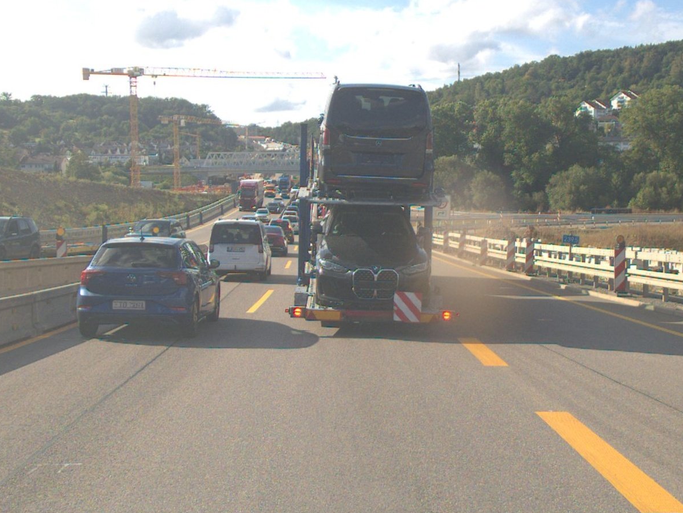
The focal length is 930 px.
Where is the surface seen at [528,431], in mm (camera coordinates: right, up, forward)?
(1492, -1326, 7378)

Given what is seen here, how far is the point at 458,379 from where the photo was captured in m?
10.2

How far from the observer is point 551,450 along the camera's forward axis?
22.0 feet

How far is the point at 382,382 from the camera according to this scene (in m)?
9.95

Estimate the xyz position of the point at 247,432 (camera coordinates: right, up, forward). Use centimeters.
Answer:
(-74, -132, 734)

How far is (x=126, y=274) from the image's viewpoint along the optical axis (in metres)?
13.0

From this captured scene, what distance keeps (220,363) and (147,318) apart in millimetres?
2193

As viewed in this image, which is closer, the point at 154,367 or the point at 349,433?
the point at 349,433

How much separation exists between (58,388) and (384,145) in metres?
6.91

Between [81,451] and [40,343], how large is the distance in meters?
6.86

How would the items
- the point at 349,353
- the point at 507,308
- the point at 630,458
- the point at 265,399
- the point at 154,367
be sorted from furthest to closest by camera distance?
the point at 507,308
the point at 349,353
the point at 154,367
the point at 265,399
the point at 630,458

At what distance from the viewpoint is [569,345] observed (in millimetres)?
13288

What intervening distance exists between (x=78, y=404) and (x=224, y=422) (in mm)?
1566

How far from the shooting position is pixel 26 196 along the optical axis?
68.1 meters

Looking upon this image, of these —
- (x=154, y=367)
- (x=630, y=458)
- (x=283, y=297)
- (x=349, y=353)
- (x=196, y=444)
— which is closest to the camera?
(x=630, y=458)

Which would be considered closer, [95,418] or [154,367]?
[95,418]

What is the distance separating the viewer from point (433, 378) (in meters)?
10.1

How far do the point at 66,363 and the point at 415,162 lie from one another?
616cm

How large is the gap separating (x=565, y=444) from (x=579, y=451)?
14 cm

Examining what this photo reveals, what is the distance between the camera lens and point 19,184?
70863 mm

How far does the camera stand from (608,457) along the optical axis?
6.47m

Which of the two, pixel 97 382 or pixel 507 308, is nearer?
pixel 97 382

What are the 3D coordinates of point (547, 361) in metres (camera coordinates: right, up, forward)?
(2.55, -1.23, 11.41)
